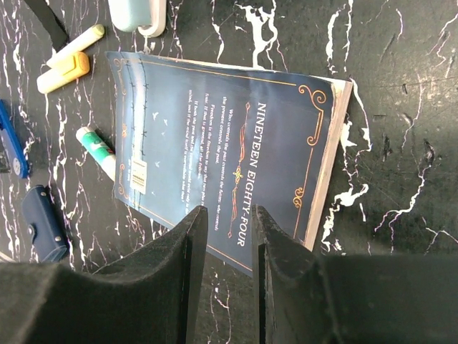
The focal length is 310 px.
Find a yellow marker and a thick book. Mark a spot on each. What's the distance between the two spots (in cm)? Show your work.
Yellow marker: at (71, 67), depth ≈ 34.5 cm
Thick book: at (229, 129), depth ≈ 21.5 cm
Gap in the image plane ≈ 20.3 cm
Depth gap = 34.5 - 21.5 = 13.0 cm
Distance = sqrt(gap in the image plane^2 + depth gap^2) = sqrt(20.3^2 + 13.0^2) = 24.1 cm
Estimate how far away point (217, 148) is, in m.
0.225
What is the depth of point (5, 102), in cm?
52.2
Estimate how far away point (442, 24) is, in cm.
15.3
